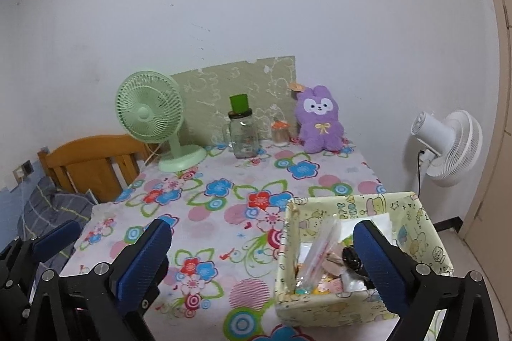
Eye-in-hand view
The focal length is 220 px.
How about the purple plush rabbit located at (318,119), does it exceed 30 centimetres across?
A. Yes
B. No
B. No
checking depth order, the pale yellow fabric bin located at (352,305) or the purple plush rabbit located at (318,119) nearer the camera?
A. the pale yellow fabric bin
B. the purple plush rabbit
A. the pale yellow fabric bin
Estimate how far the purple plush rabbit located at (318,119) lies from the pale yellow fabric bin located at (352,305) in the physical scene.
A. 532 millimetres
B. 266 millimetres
A. 532 millimetres
